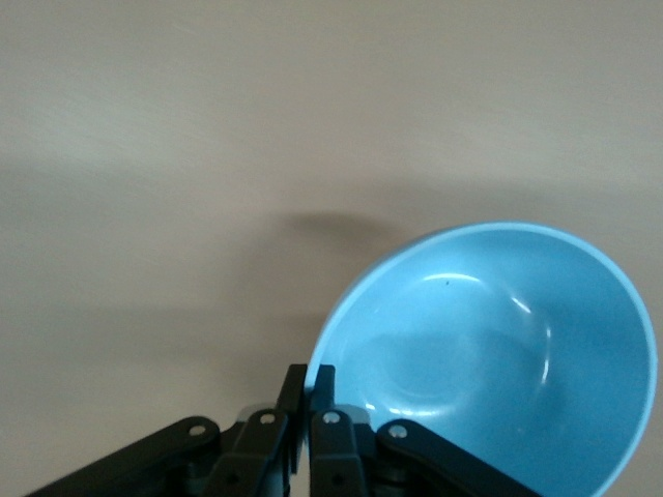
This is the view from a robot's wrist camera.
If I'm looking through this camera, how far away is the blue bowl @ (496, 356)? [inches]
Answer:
7.3 inches or so.
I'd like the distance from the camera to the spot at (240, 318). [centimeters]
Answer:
Somewhere near 23.5 centimeters.
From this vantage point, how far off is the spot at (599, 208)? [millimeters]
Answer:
That's 241 millimeters.
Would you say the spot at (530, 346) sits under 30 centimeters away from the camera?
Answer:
yep
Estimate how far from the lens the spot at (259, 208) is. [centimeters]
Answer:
The camera is 22.3 centimeters from the spot at (259, 208).
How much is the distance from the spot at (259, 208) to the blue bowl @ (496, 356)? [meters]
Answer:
My estimate is 0.143 meters.
